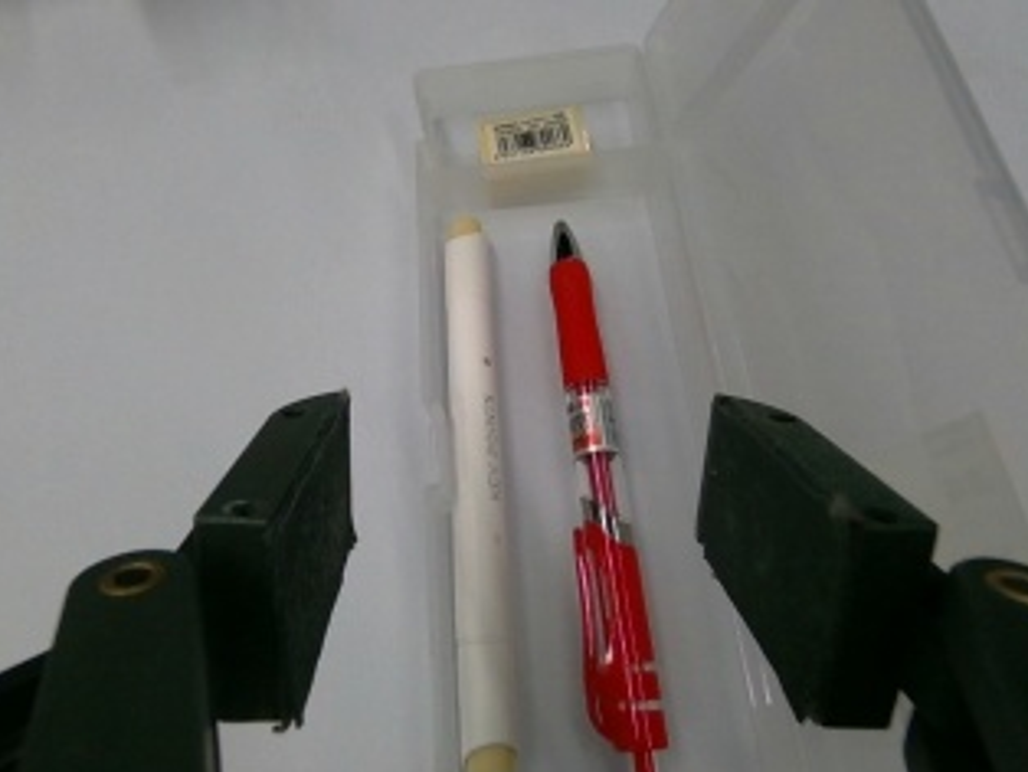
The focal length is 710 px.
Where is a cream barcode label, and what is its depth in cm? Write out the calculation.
Pixel: (518, 139)
Edges: (483, 142), (584, 128)
Size in the image = sqrt((584 - 483)^2 + (142 - 128)^2) = 102 px
Real size ≈ 3.1 cm
Distance = focal length * real size / size in the image = 710 * 3.1 / 102 = 21.6 cm
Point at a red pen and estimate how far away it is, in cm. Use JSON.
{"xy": [620, 678], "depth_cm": 15.5}
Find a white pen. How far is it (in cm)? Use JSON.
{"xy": [476, 410], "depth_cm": 18.9}
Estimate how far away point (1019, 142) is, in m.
0.212
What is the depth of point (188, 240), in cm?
23.3
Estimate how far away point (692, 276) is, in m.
0.206
